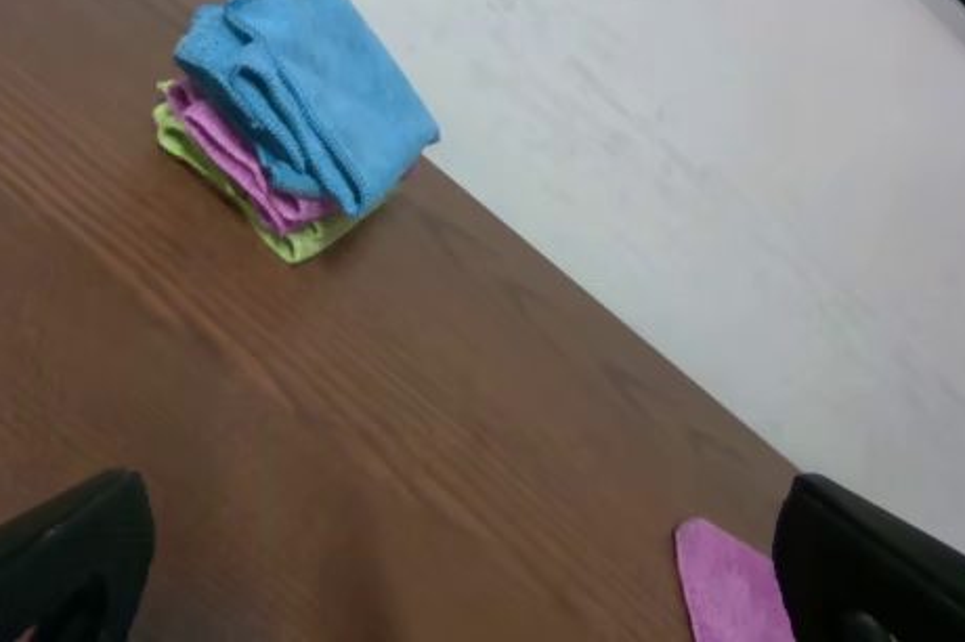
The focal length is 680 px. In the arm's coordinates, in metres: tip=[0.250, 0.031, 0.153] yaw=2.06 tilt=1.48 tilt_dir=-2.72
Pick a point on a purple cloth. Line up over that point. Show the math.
Purple cloth: pixel (731, 588)
Spot straight below the gripper: below the image
Gap right in the image ≈ 0.354 m
Gap up in the image ≈ 0.200 m
Image right, in the arm's axes = (cos(yaw), sin(yaw)) = (cos(2.06), sin(2.06)) = (-0.470, 0.883)
Image up, in the arm's axes = (-sin(yaw), cos(yaw)) = (-0.883, -0.470)
Move = gap right × image right + gap up × image up = 0.354 × (-0.470, 0.883) + 0.200 × (-0.883, -0.470) = (-0.343, 0.219) m
New position = tip + move = (0.250, 0.031) + (-0.343, 0.219) = (-0.093, 0.250) m
Distance to move = √((-0.343)² + 0.219²) = 0.407 m
Lined up before moving (within 0.02 m)? 0.407 ≥ 0.02, so no
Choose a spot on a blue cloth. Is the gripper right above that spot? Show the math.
Blue cloth: pixel (282, 55)
Spot straight below the gripper: below the image
Gap right in the image ≈ -0.059 m
Gap up in the image ≈ 0.284 m
Image right, in the arm's axes = (cos(yaw), sin(yaw)) = (cos(2.06), sin(2.06)) = (-0.470, 0.883)
Image up, in the arm's axes = (-sin(yaw), cos(yaw)) = (-0.883, -0.470)
Move = gap right × image right + gap up × image up = -0.059 × (-0.470, 0.883) + 0.284 × (-0.883, -0.470) = (-0.223, -0.186) m
New position = tip + move = (0.250, 0.031) + (-0.223, -0.186) = (0.027, -0.155) m
Distance to move = √((-0.223)² + (-0.186)²) = 0.290 m
Lined up (within 0.02 m)? 0.290 ≥ 0.02, so no
